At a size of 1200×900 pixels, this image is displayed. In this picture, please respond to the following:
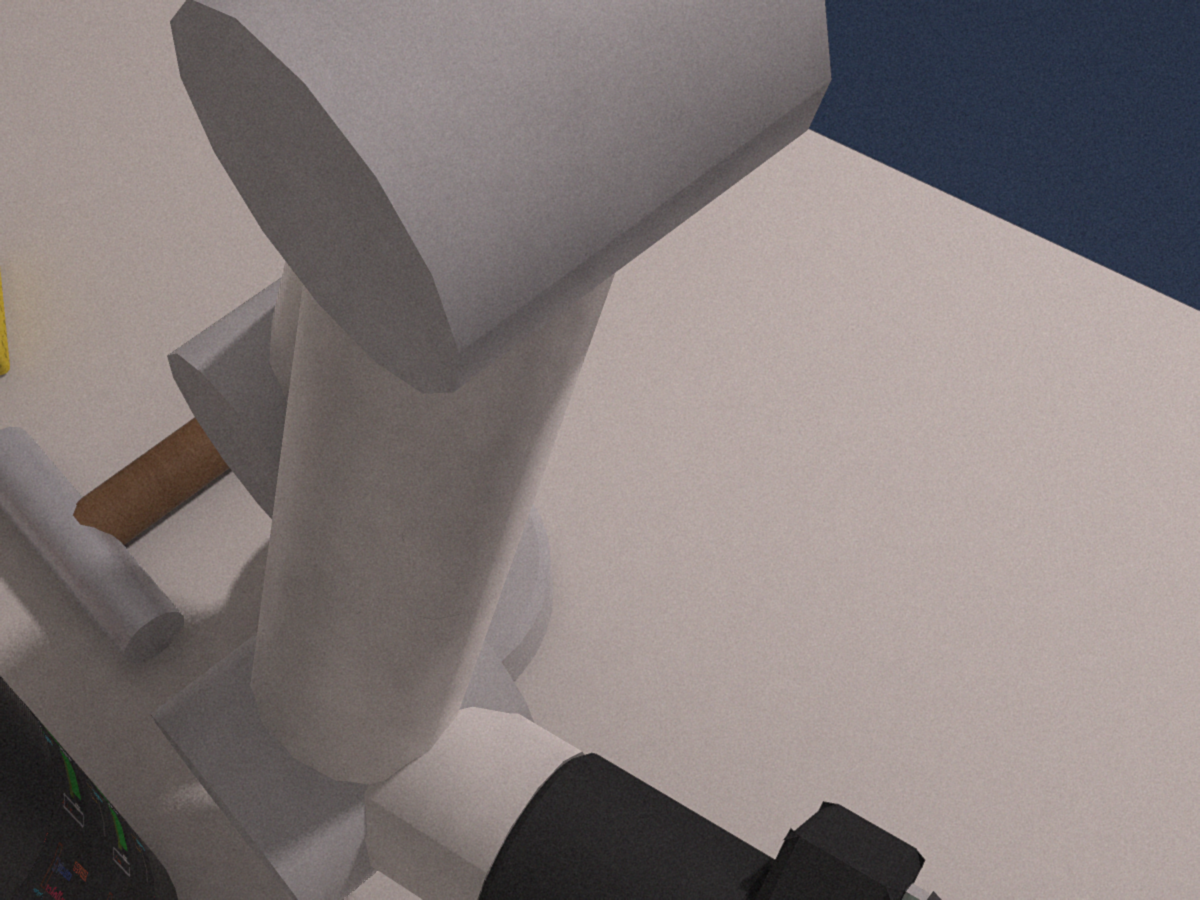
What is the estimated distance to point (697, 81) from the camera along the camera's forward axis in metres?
0.286

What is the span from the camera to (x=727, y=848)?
0.480 metres

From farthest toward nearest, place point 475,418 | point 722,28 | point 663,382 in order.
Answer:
point 663,382, point 475,418, point 722,28

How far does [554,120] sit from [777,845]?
0.408 meters

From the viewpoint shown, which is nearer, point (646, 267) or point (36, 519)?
point (36, 519)

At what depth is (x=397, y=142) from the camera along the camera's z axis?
0.262 meters

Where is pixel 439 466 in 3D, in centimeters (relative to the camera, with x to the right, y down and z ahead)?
(-3.4, 0.3, 36.0)

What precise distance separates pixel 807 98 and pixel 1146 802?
40.9cm

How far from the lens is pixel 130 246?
0.760 meters

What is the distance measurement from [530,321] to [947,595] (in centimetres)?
41.0

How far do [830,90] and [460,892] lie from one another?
148.4 cm

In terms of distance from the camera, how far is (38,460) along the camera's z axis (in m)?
0.681

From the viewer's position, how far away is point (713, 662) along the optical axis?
0.660 metres

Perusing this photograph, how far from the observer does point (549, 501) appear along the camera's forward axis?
0.695m

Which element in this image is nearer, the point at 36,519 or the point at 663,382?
the point at 36,519

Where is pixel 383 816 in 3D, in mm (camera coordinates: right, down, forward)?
(-62, 105, 492)

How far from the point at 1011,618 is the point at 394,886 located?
25.6 cm

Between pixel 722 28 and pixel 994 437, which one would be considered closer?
pixel 722 28

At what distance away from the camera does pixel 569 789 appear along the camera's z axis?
0.485m

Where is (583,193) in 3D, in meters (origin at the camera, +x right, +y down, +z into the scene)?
(-0.003, -0.042, 0.282)

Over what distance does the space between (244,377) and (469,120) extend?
0.771ft

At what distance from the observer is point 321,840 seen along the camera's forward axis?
0.489 meters

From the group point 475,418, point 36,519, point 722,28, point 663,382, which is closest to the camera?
point 722,28
